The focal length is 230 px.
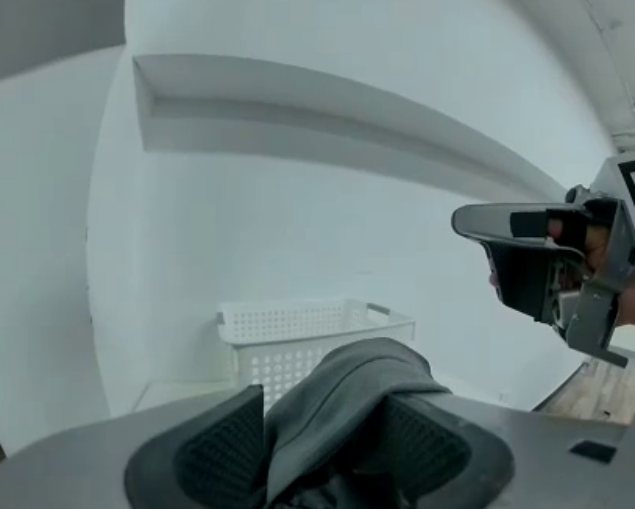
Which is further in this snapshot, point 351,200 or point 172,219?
point 351,200

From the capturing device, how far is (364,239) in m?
0.64

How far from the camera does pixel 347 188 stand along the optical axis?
0.62 metres

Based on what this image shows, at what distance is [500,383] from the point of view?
897 millimetres

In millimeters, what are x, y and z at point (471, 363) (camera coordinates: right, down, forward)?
(637, 438, 808)

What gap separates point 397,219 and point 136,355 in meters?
0.75

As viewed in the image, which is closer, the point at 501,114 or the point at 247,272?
the point at 247,272

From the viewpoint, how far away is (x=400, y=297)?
0.68 meters

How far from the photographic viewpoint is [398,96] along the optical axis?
1.630 feet

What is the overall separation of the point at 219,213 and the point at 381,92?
0.47 meters

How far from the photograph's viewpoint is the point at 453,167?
29.82 inches

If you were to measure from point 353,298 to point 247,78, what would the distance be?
57.9 cm

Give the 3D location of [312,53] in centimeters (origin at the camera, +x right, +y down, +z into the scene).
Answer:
(-1.0, -43.1, 42.6)

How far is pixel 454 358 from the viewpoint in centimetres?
76.9

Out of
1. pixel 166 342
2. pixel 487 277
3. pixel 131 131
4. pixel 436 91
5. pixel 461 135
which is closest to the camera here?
pixel 131 131

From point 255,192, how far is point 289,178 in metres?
0.09

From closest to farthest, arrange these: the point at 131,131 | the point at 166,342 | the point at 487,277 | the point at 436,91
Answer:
the point at 131,131 < the point at 166,342 < the point at 436,91 < the point at 487,277

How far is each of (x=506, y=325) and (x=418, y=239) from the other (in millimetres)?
687

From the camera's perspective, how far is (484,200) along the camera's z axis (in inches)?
32.11

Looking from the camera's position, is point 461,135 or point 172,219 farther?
point 461,135

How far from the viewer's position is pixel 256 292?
1.803 ft

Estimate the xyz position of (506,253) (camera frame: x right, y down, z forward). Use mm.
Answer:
(170, -3, 180)

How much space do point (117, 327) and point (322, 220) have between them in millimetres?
511
